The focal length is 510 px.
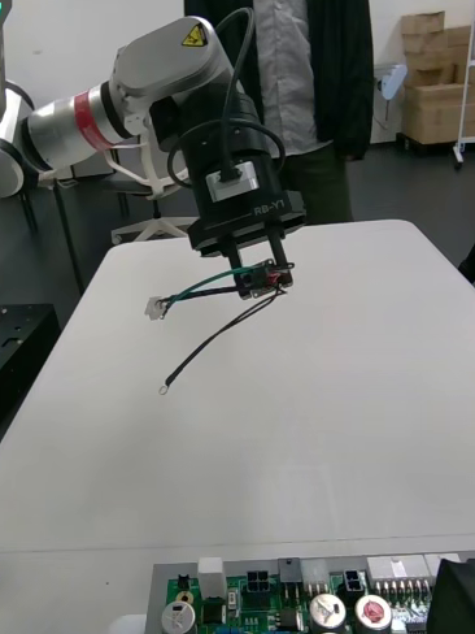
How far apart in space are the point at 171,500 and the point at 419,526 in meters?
0.240

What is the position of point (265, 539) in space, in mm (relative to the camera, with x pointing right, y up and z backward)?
(26, -206, -469)

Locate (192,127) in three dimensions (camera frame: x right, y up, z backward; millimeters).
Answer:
(-44, 186, -503)

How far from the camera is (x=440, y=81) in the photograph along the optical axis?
4.450 meters

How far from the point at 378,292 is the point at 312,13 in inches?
34.62

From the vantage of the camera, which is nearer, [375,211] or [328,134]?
[328,134]

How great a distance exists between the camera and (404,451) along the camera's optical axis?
1.837 ft

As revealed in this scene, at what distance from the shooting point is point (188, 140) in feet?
1.659

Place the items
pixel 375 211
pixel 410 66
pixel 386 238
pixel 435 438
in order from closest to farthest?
pixel 435 438, pixel 386 238, pixel 375 211, pixel 410 66

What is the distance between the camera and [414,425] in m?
0.595

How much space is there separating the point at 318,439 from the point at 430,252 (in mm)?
604

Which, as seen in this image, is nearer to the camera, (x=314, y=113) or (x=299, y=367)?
(x=299, y=367)

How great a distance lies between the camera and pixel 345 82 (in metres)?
1.443

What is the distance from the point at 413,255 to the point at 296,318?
0.344 m

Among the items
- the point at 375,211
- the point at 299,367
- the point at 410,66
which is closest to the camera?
the point at 299,367

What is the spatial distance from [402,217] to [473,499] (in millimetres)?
3062

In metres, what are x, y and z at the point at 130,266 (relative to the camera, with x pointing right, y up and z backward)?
(-0.235, 0.110, -1.112)

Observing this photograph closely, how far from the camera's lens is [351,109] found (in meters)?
1.471

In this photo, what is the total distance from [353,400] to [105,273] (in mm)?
652

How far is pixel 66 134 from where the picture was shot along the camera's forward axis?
0.581 meters

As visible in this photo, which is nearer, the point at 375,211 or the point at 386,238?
the point at 386,238

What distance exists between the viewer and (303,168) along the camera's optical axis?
153.8 cm

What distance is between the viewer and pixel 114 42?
428.3cm
